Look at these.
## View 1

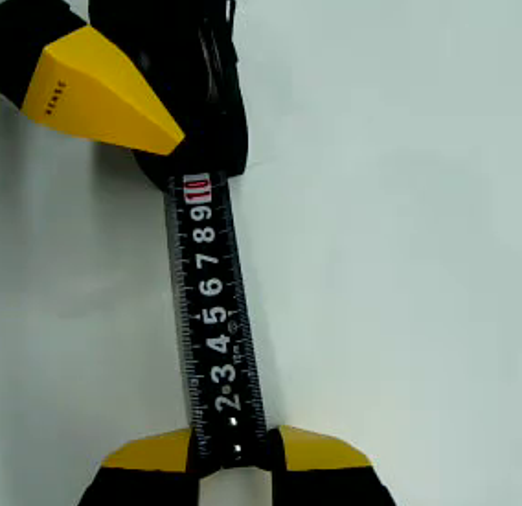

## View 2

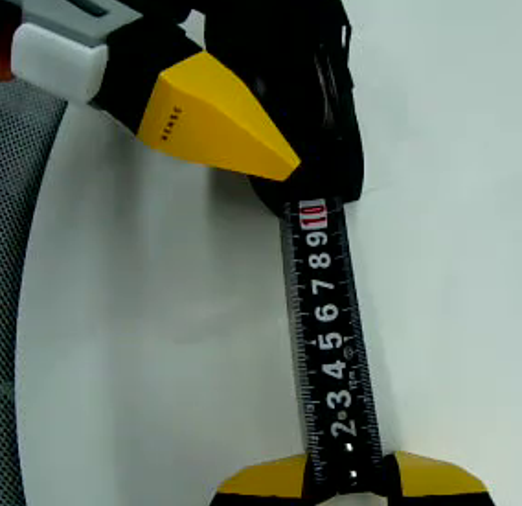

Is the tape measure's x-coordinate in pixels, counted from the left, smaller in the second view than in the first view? No
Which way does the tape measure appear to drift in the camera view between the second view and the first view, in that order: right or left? Left
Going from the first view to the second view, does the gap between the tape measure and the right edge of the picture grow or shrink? Shrink
